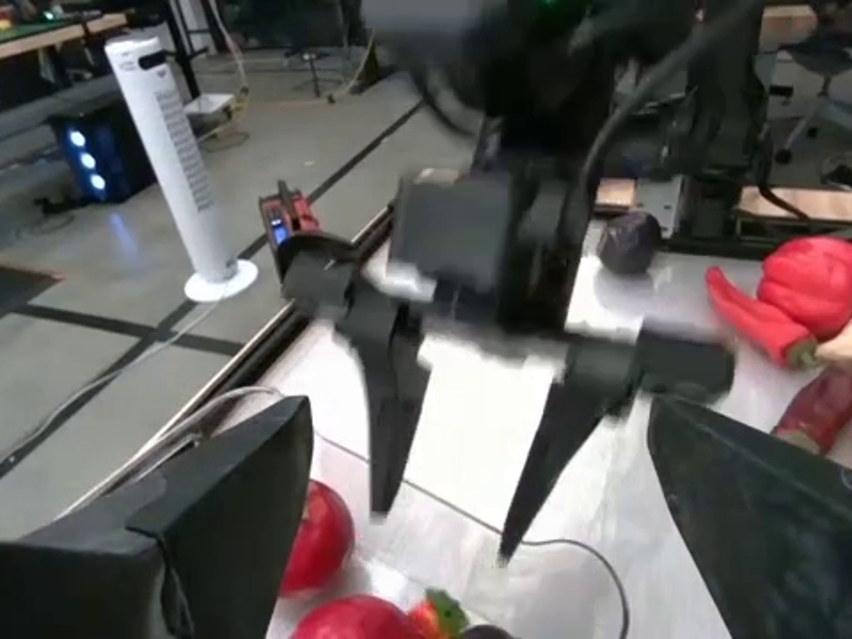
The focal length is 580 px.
Along the tool axis, the red tomato at x=325, y=535 sits beyond the tool tip by 170 millimetres.
Lining my fingers up with the red tomato at x=325, y=535 takes a sideways move of 69 millimetres left.
